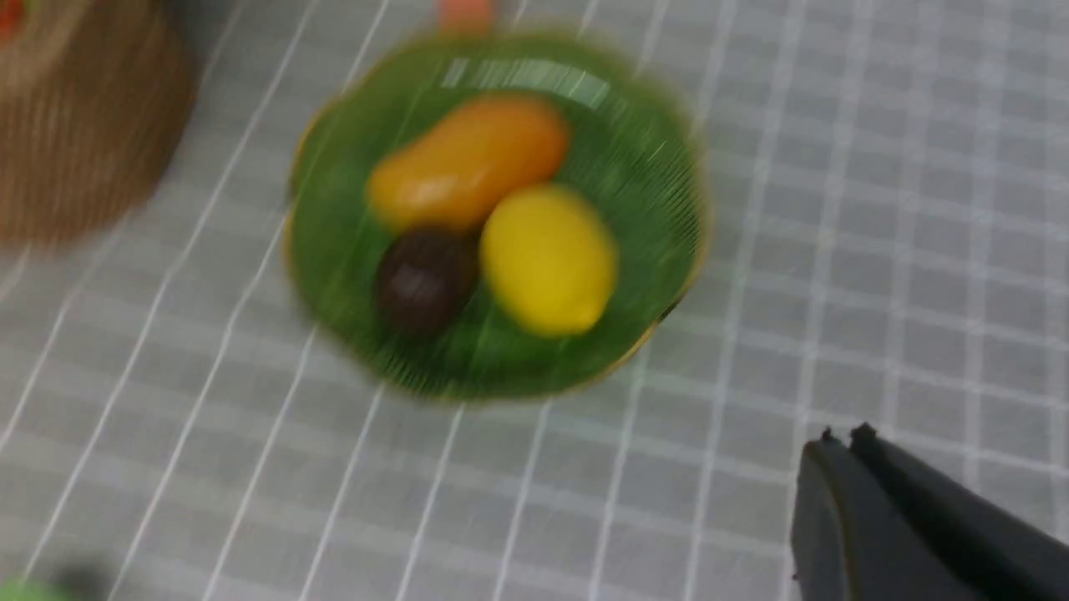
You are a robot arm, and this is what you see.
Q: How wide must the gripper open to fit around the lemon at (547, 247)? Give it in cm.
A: approx. 7.3 cm
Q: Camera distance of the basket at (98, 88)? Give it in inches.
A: approx. 16.4 in
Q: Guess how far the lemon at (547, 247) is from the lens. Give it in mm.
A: approx. 403 mm
